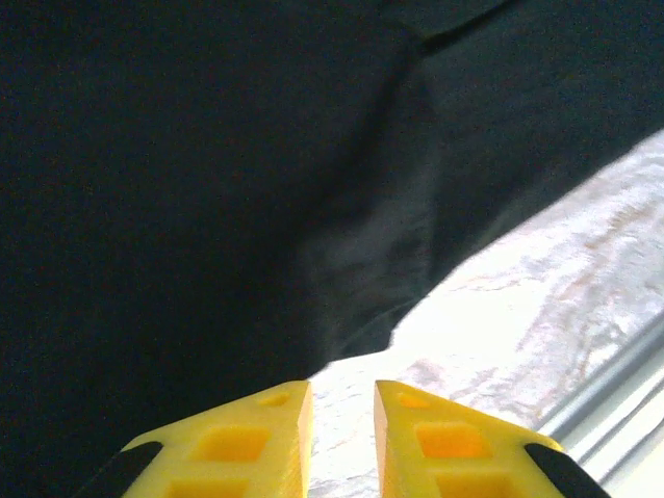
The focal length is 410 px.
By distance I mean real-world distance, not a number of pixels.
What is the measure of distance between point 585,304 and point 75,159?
0.292 metres

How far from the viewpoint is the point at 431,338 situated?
21.6 cm

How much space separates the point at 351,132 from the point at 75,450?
0.557 feet

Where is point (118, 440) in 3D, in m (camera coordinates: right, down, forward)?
(-0.082, 0.074, 0.156)

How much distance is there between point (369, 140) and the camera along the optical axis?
0.625ft

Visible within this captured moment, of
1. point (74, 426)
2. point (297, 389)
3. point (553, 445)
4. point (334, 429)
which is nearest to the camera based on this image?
point (553, 445)

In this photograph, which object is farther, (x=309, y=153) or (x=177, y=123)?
(x=309, y=153)

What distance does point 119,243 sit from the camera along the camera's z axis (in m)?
0.151

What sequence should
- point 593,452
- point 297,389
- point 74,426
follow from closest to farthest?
1. point 297,389
2. point 74,426
3. point 593,452

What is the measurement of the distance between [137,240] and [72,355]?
1.90 inches

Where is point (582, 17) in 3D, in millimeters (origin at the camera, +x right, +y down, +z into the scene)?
(150, -139, 241)

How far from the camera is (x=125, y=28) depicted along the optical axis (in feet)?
0.493

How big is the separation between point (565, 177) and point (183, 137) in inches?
8.57

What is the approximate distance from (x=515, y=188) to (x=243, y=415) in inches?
8.17

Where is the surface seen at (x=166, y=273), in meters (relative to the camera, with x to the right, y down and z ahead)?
(-0.064, 0.010, 0.158)

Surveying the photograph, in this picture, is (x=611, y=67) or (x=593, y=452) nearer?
(x=611, y=67)

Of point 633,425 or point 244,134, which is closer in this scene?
point 244,134

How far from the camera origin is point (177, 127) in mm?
160

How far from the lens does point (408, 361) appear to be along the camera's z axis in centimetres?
21.1

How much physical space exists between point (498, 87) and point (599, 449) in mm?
256

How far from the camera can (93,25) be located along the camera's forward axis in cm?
14.6

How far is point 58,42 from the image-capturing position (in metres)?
0.143

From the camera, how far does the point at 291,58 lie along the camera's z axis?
0.175 metres
